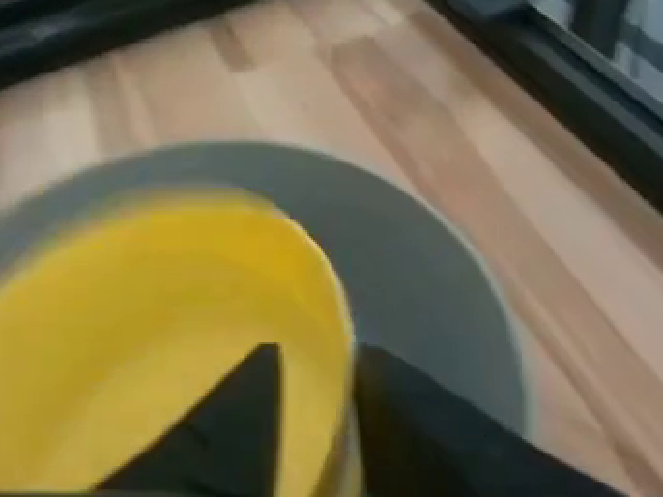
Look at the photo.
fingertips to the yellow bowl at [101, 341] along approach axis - 4 cm
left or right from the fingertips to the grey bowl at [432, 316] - right
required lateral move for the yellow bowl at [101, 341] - left
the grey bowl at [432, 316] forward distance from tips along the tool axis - 5 cm
